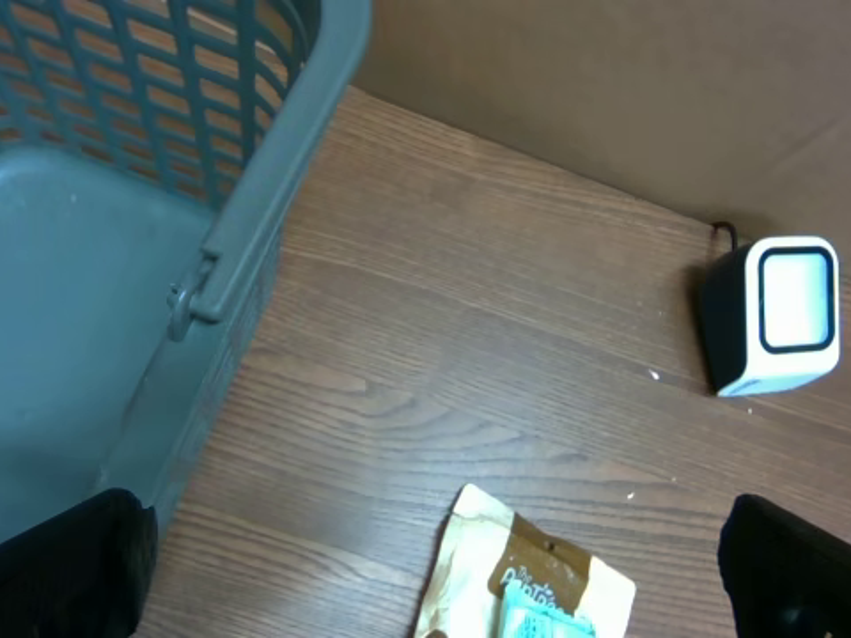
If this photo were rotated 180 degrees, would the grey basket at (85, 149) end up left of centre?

No

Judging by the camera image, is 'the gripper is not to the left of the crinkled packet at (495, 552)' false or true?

False

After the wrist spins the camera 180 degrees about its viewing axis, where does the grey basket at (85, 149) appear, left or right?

Right

